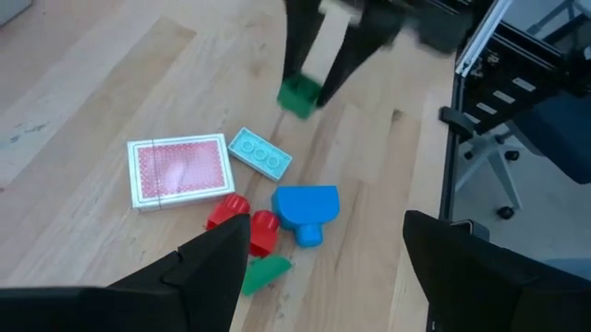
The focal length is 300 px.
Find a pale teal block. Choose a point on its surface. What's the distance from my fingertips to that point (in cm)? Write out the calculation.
Where the fingertips would meet: at (325, 221), depth ≈ 11.0 cm
Pale teal block: at (259, 153), depth ≈ 32.4 cm
Forward = object depth - fingertip depth = 32.4 - 11.0 = 21.4 cm
Right of the fingertips ≈ -5.1 cm
Down from the fingertips ≈ -3.6 cm
Straight-line distance = √(forward² + right² + down²) = √(21.4² + (-5.1)² + (-3.6)²) = 22.3 cm
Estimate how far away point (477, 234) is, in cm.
31.1
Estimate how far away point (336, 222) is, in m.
0.328
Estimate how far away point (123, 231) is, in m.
0.264
